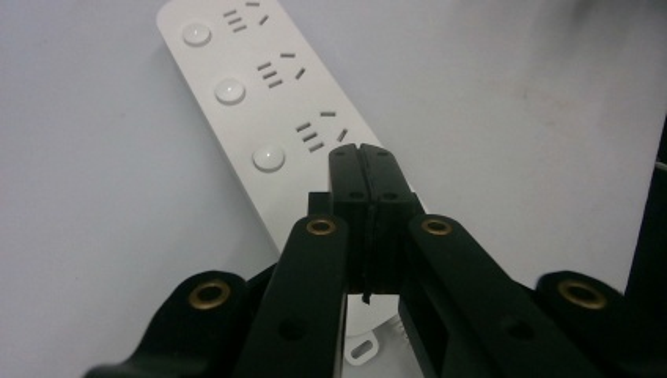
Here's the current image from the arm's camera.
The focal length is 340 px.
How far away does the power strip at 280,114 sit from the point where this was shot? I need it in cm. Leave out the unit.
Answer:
16.9
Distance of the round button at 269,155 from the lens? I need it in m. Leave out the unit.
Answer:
0.159
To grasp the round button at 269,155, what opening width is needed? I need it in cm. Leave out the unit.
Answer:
1.4
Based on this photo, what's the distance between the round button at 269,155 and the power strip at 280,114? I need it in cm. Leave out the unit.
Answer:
2.4
